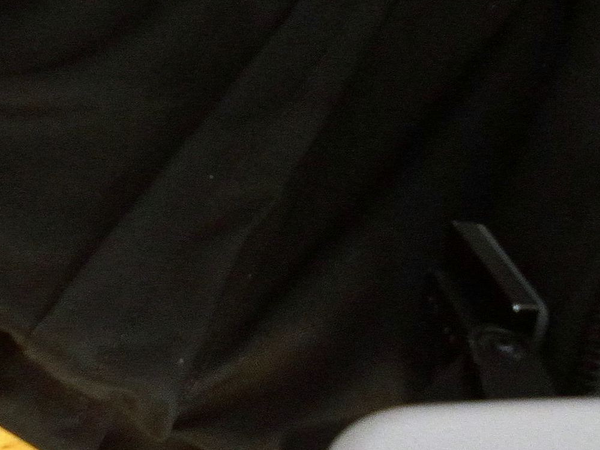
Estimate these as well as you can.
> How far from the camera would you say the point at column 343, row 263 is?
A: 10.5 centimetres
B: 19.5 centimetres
B
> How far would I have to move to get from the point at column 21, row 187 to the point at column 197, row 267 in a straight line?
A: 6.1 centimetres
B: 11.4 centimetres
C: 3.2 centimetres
A
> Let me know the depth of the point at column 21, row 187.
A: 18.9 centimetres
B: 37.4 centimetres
A
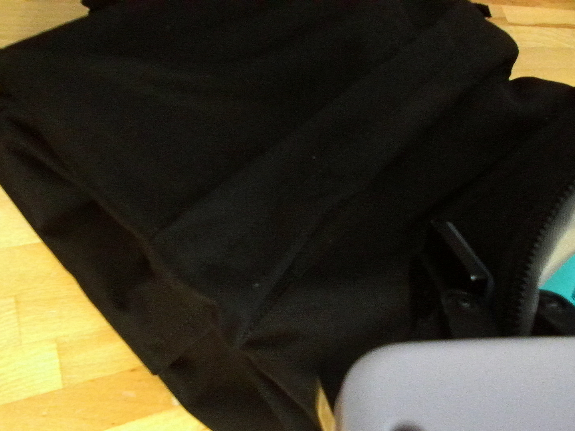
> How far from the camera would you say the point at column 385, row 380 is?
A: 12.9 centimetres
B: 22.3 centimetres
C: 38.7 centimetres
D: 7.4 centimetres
D
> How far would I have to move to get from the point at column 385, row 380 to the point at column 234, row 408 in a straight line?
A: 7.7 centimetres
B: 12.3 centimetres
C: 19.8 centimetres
C
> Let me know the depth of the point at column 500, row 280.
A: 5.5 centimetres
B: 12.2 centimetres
B
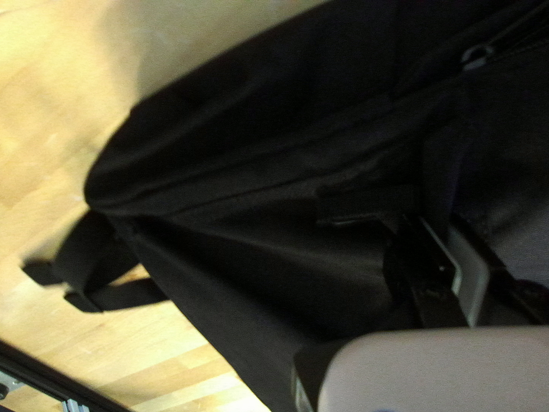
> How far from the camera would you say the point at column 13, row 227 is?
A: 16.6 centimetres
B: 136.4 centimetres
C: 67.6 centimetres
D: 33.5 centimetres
D
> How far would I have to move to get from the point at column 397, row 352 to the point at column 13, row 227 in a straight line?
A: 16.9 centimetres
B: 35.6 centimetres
B
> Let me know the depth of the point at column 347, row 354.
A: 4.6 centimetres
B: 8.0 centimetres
B
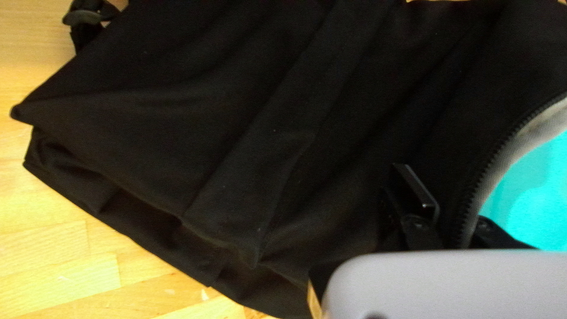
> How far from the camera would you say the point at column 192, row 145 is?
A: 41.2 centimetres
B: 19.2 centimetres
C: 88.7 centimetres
B
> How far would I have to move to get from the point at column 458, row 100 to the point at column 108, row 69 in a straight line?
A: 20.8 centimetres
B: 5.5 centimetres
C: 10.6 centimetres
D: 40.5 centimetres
A
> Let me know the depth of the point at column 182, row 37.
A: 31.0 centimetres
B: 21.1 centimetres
B
